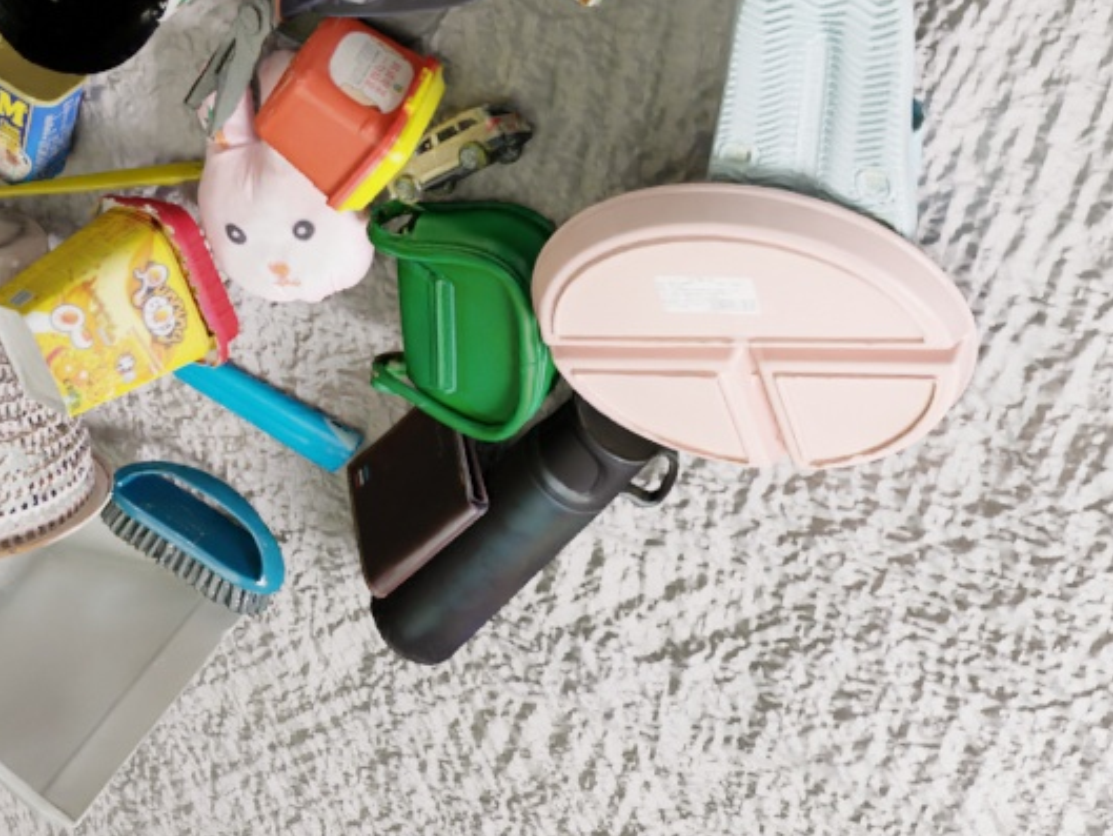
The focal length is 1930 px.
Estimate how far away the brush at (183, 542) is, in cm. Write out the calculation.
Edges: (113, 474), (282, 587)
Actual size parallel to the image plane ≈ 14.1 cm
Size in the image = √((282 - 113)² + (587 - 474)²) = 203 px
Depth = focal length · actual size / size in the image = 1930 · 14.1 / 203 = 134.1 cm
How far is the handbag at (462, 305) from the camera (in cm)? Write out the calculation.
Edges: (477, 200), (477, 441)
Actual size parallel to the image plane ≈ 14.0 cm
Size in the image = 441 - 200 = 241 px
Depth = focal length · actual size / size in the image = 1930 · 14.0 / 241 = 112.1 cm
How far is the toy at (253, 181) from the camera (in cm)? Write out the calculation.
Edges: (260, 62), (364, 278)
Actual size parallel to the image plane ≈ 14.6 cm
Size in the image = √((364 - 260)² + (278 - 62)²) = 240 px
Depth = focal length · actual size / size in the image = 1930 · 14.6 / 240 = 117.4 cm
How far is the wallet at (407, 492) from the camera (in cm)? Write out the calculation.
Edges: (356, 543), (473, 443)
Actual size parallel to the image plane ≈ 9.6 cm
Size in the image = √((473 - 356)² + (543 - 443)²) = 154 px
Depth = focal length · actual size / size in the image = 1930 · 9.6 / 154 = 120.3 cm
